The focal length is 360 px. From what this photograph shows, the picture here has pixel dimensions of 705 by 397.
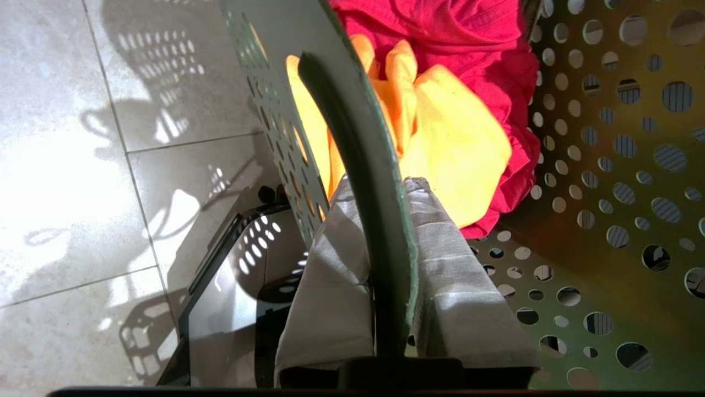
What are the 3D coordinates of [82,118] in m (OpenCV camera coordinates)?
(-0.442, -0.138, 0.581)

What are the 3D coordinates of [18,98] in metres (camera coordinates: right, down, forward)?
(-0.510, -0.159, 0.541)

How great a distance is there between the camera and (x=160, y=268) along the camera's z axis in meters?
0.663

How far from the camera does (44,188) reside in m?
0.577

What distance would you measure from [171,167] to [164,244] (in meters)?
0.143

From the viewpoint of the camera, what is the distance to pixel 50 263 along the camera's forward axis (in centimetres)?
59.6

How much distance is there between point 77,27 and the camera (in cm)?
56.7

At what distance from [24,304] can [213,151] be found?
399 millimetres

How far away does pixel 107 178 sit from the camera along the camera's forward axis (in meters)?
0.611

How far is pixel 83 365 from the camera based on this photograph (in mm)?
635

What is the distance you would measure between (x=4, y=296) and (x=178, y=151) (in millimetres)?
359

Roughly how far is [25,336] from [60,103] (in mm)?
396

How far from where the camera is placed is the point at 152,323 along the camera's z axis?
26.37 inches

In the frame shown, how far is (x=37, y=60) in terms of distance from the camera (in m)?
0.548
